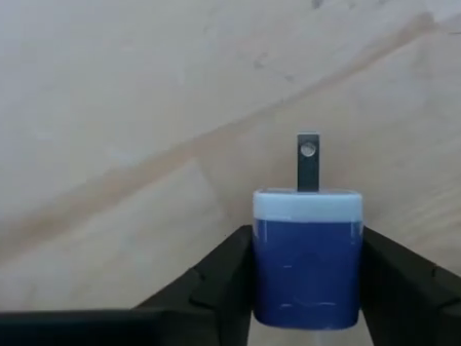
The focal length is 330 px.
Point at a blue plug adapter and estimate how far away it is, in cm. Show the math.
Position in the image: (305, 259)
Opposite edges: (308, 133), (308, 329)
Span in pixels = 329 - 133 = 196 px
Actual span ≈ 4.9 cm
Distance = focal length × actual span / span in pixels = 330 × 4.9 / 196 = 8.3 cm
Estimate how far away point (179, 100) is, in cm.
11.3
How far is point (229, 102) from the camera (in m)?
0.112
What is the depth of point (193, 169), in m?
0.112
